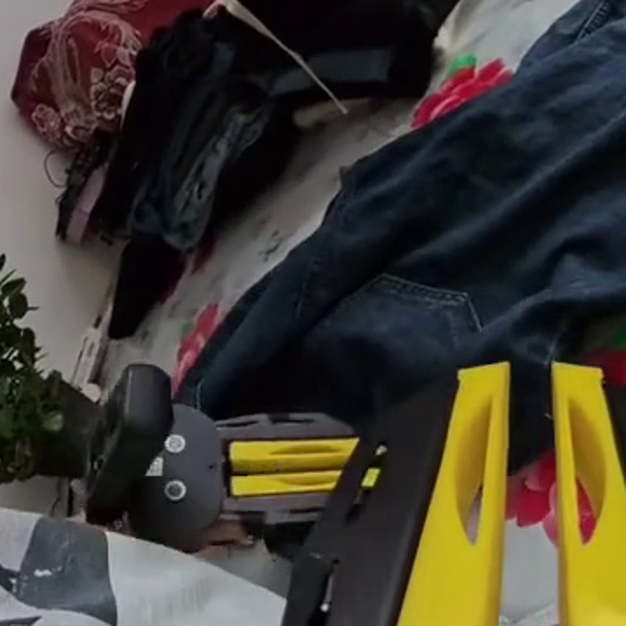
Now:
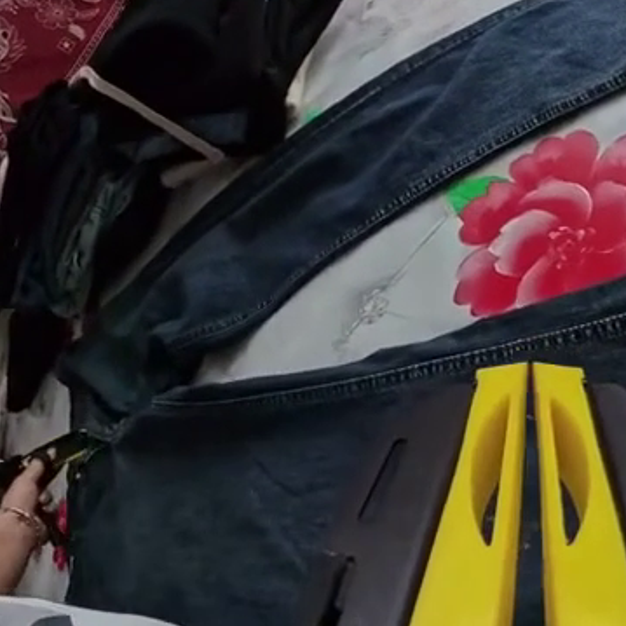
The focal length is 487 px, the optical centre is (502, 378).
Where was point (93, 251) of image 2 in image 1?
[215, 184]
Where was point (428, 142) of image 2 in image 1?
[596, 87]
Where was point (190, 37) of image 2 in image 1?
out of view
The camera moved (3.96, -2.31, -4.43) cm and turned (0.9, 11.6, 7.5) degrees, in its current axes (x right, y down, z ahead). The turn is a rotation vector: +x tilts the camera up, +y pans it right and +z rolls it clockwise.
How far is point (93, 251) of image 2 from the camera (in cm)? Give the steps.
Same point in image 1: (215, 184)
Lens distortion: too large to triangulate
Estimated depth ≈ 57.8 cm
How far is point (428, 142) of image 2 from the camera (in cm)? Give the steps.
Same point in image 1: (596, 87)
Lens distortion: too large to triangulate
Estimated depth ≈ 41.1 cm
